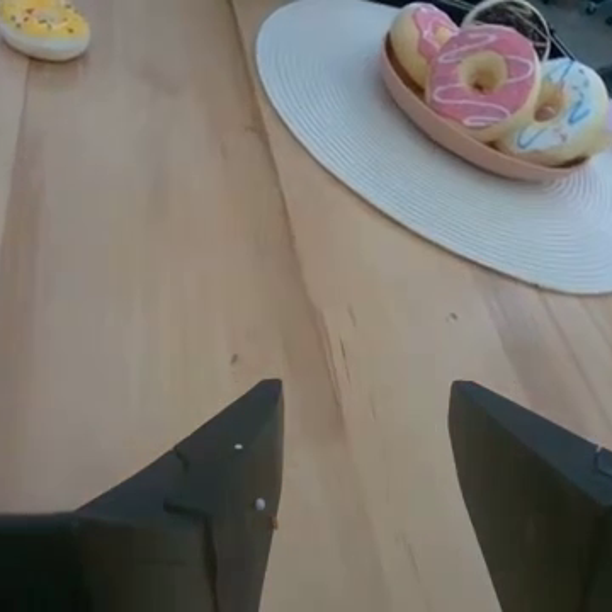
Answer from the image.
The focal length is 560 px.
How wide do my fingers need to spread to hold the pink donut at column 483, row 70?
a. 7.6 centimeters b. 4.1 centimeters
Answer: a.
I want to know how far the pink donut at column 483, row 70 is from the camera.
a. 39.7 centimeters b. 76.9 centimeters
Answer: a.
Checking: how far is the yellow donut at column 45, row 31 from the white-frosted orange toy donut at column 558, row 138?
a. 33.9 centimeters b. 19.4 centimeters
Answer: a.
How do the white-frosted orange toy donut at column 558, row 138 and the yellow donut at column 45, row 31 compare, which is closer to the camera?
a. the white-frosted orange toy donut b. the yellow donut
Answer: b.
